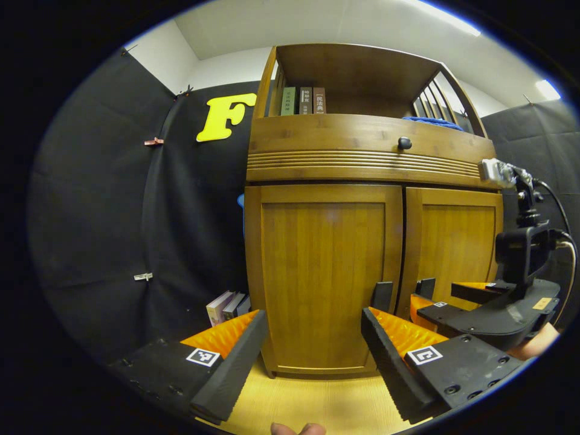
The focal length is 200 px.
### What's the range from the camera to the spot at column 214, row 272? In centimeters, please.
approximately 82.0 cm

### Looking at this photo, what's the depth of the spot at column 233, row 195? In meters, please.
approximately 0.808 m

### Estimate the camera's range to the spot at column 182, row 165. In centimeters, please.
approximately 81.2 cm

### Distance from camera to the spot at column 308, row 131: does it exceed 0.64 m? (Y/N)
N

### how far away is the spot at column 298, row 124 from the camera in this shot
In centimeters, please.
approximately 33.4 cm

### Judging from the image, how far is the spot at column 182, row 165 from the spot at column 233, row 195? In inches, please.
approximately 13.2 in

